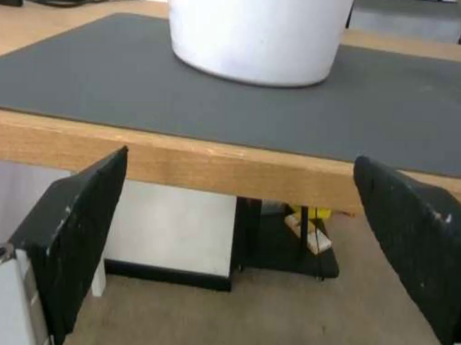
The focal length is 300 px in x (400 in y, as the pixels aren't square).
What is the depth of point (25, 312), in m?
0.067
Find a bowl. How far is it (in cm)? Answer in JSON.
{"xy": [260, 12], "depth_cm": 26.1}
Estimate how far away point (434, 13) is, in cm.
272.9
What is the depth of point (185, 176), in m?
0.206
